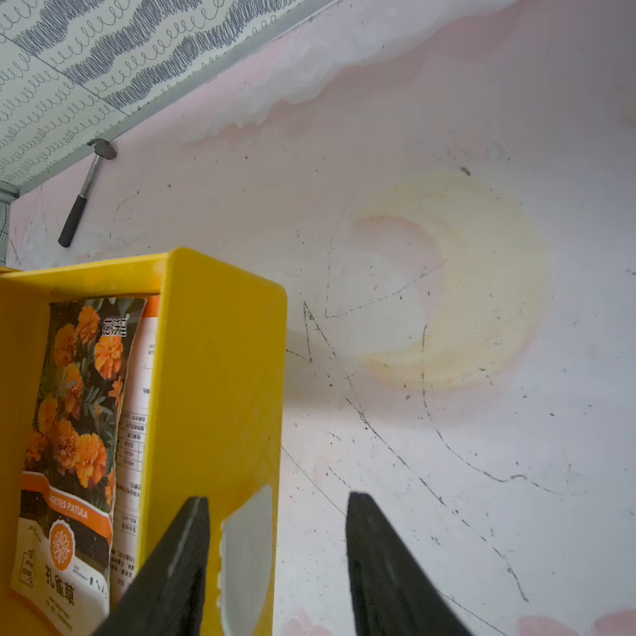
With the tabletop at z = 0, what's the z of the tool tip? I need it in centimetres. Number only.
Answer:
19.4
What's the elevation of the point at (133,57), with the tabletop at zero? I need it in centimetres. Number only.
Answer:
4.5
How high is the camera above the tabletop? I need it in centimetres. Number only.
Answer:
27.9
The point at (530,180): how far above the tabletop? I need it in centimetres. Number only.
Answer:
0.0
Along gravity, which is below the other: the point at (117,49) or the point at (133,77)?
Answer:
point at (133,77)
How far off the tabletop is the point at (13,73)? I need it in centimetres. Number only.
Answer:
11.8
